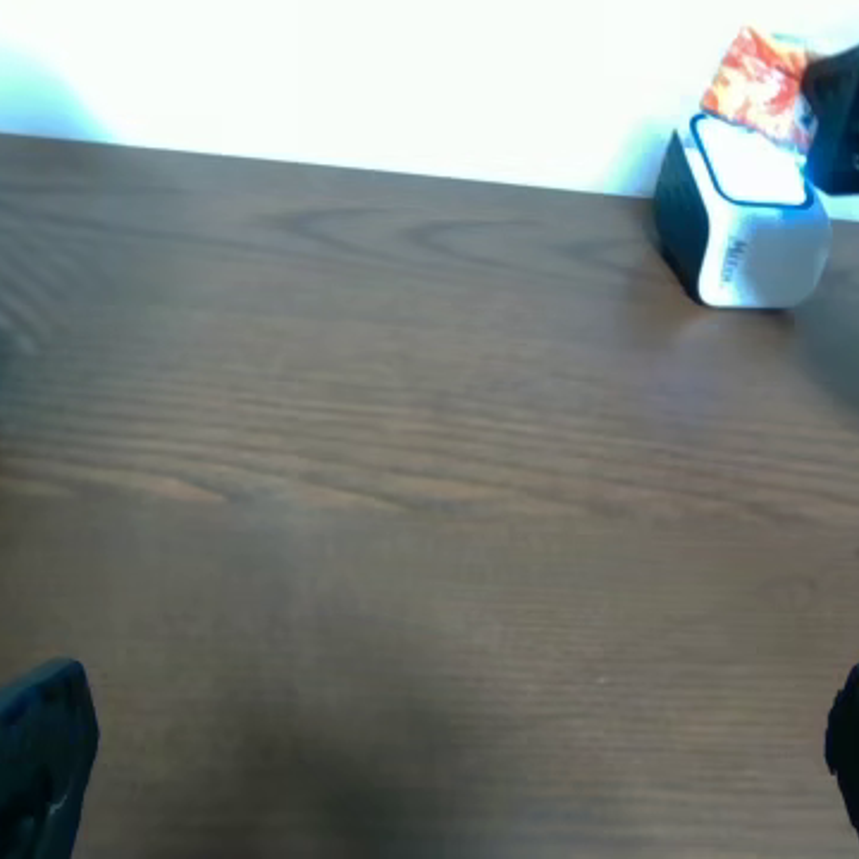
Side offset from my fingertips to the scanner seen at <745, 218>?
Answer:
That's 6.8 in to the right.
Tell me how much farther the gripper must advance to line up with the packet seen at <755, 82>.
Answer:
The packet seen at <755, 82>: 15.9 in.
how far in front of the tool tip is the scanner seen at <745, 218>, along the approach
Answer:
Around 15.8 in forward.
